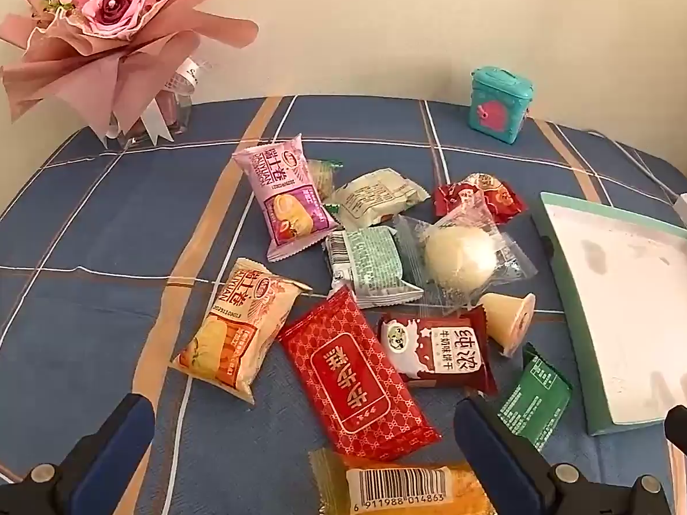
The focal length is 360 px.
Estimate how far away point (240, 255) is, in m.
0.297
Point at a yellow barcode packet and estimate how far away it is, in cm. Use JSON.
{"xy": [372, 505], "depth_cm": 14.0}
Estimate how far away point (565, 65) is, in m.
0.346
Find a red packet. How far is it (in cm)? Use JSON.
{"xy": [366, 408], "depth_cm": 19.2}
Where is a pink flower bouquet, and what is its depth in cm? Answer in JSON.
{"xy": [112, 25], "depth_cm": 24.6}
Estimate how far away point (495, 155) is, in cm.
35.8
